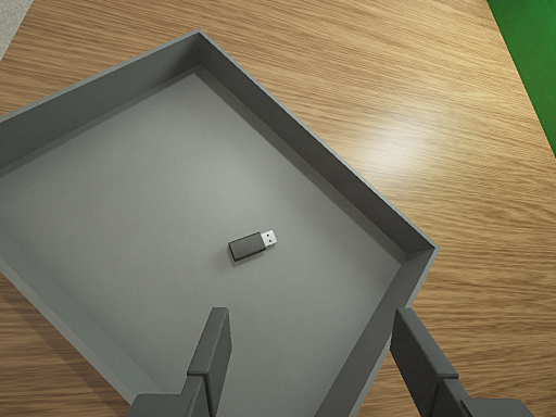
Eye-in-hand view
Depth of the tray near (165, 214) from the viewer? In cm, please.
21.2
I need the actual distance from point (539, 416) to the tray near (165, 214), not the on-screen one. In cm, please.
40.2
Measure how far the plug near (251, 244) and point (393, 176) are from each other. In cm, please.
19.5
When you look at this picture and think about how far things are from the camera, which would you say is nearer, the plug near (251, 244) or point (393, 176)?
plug near (251, 244)
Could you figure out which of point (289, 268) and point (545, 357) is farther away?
point (545, 357)
